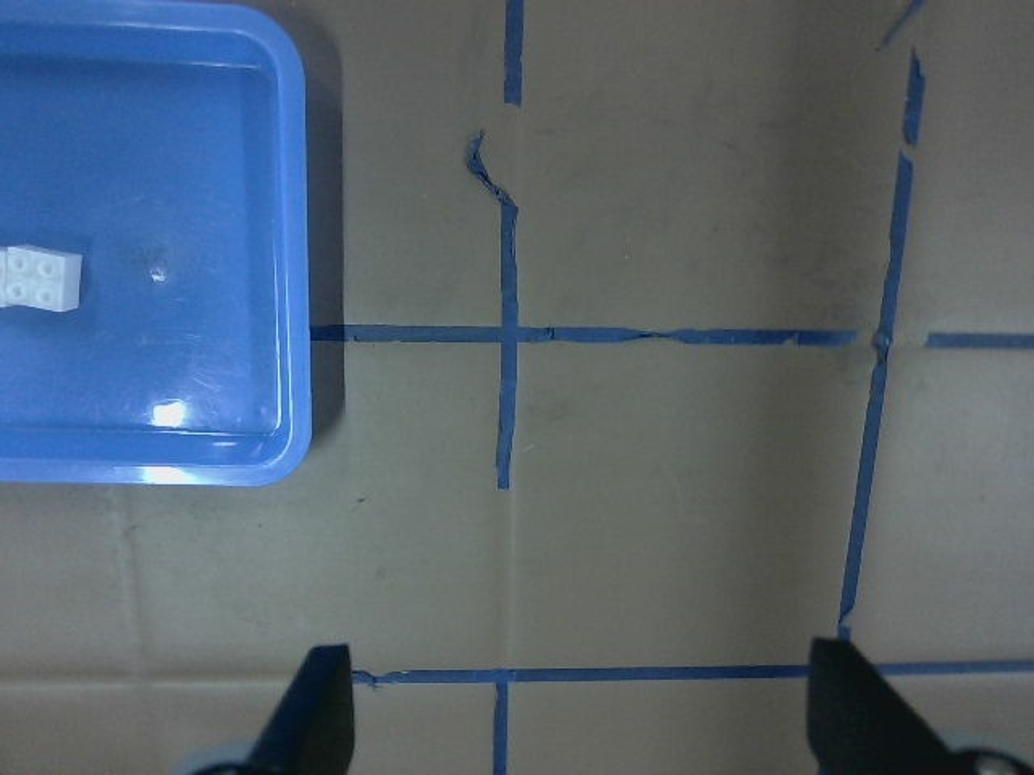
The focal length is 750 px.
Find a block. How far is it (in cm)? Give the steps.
Location: (41, 278)
Edges: (37, 309), (42, 249)
Size in the image = √((42 - 37)² + (309 - 249)²) = 60 px
Real size ≈ 3.4 cm
Depth = focal length · real size / size in the image = 750 · 3.4 / 60 = 42.5 cm
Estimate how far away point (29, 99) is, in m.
0.418
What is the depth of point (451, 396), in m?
0.471
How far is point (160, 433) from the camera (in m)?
0.466
